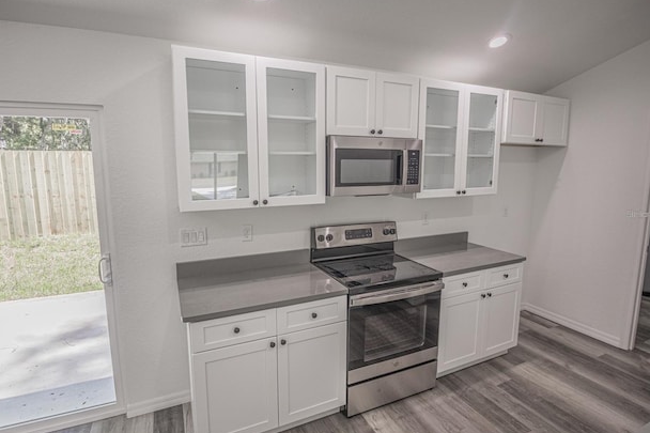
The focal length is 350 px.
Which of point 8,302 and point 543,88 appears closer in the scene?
point 8,302

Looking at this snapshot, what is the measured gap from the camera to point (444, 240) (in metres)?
3.19

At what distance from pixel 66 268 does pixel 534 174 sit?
4192mm

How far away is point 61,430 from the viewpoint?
2.17 metres

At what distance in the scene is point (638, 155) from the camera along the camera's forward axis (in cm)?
291

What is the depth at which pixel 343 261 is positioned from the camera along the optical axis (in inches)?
105

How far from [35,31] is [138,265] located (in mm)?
1373

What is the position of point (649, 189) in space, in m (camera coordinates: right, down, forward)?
(2.68, -0.22, 2.87)

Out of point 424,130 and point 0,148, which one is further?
point 424,130

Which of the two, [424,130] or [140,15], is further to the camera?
[424,130]

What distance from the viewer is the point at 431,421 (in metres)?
2.25

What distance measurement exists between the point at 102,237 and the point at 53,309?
57cm

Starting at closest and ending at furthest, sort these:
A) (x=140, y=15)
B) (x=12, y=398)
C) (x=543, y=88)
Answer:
(x=140, y=15) → (x=12, y=398) → (x=543, y=88)

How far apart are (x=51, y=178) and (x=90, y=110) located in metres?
0.45

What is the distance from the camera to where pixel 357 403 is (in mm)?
2261

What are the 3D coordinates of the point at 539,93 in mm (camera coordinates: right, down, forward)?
(2179, -1250, 3526)

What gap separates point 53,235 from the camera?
2075mm

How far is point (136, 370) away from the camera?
2.27 metres

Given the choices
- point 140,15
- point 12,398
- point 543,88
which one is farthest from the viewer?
point 543,88

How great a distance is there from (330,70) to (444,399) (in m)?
2.37

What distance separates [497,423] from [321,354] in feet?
4.06

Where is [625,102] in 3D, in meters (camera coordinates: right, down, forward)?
(2.56, -0.97, 2.95)

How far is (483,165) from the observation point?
292cm
